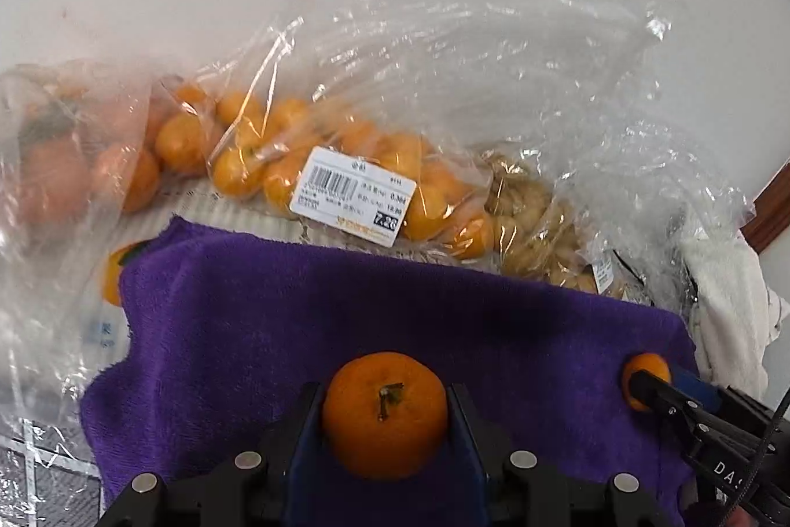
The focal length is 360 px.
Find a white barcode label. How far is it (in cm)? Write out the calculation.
Position in the image: (354, 196)
Endpoints: (299, 175), (405, 214)
Size in the image = sqrt((405 - 299)^2 + (214 - 175)^2) = 113 px
Physical size: about 5.7 cm
Depth = focal length * physical size / size in the image = 360 * 5.7 / 113 = 18.2 cm
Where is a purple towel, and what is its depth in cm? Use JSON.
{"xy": [286, 317], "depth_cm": 12.7}
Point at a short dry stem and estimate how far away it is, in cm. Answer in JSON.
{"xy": [390, 394], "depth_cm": 10.1}
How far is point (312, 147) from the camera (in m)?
0.170
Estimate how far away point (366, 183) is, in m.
0.172
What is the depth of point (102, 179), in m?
0.114
